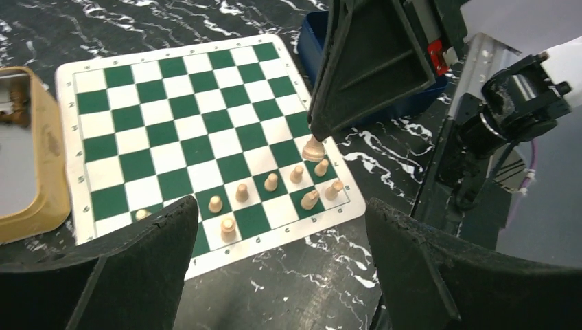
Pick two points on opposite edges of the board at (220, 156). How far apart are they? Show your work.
Physical size ≈ 33.6 cm
Edges: (68, 179), (332, 140)
Apparent size = √((332 − 68)² + (179 − 140)²) = 267 px
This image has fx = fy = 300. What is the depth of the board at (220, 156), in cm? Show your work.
Depth = focal length × physical size / apparent size = 300 × 33.6 / 267 = 37.8 cm
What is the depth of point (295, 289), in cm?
33.3
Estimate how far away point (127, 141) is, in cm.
37.3
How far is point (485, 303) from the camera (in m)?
0.060
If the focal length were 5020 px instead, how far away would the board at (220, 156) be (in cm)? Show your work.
Depth = focal length × physical size / apparent size = 5020 × 33.6 / 267 = 631.7 cm
